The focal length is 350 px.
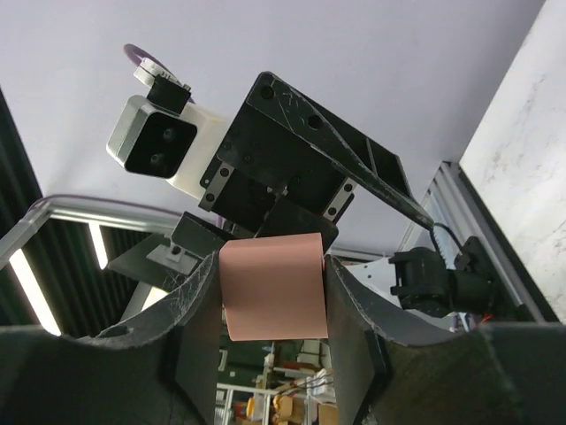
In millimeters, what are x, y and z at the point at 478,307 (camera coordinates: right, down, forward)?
(284, 136, 493)

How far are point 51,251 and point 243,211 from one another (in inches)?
123.94

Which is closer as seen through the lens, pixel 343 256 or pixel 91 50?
pixel 91 50

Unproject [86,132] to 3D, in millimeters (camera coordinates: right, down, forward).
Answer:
(-421, -174, 740)

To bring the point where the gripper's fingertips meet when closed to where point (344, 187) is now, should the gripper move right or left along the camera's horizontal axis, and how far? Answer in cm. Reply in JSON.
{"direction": "right", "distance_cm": 4.6}

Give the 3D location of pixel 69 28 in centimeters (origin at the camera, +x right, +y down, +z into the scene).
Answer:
(-37.7, -32.7, 60.8)

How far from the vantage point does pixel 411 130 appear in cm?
69.9

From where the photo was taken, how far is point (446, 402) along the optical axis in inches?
1.76

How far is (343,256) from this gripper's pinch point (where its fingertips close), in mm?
772

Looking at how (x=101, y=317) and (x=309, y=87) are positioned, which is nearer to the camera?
(x=309, y=87)

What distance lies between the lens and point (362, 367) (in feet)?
0.247

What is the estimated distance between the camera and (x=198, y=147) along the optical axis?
0.246 metres

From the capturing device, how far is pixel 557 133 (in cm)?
43.8

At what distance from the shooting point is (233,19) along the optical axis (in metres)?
0.585

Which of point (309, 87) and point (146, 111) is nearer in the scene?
point (146, 111)

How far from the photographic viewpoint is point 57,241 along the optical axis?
9.220ft

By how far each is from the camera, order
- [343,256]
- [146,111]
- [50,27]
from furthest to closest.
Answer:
[343,256] > [50,27] > [146,111]

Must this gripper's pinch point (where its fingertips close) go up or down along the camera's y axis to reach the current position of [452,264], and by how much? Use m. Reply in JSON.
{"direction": "down", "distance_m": 0.074}

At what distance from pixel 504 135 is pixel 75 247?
338.8 cm

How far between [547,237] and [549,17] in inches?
12.41

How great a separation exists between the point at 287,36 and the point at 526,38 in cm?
37.3

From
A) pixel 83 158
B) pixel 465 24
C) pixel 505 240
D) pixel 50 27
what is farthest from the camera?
pixel 83 158

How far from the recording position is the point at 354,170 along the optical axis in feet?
0.592

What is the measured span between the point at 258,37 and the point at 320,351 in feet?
15.730

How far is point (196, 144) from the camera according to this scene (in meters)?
0.244

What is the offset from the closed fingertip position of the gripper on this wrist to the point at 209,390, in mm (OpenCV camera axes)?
(-20, 32, -47)

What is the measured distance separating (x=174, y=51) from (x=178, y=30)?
38 millimetres
